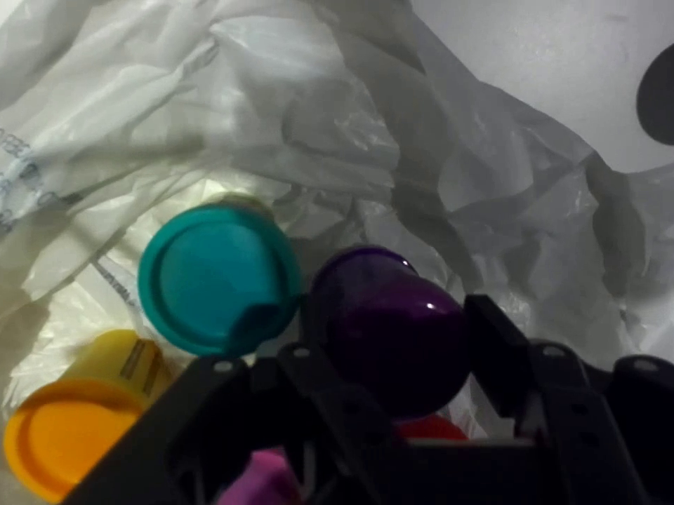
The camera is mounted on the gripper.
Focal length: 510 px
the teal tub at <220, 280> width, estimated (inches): 2.0
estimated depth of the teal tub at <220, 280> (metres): 0.160
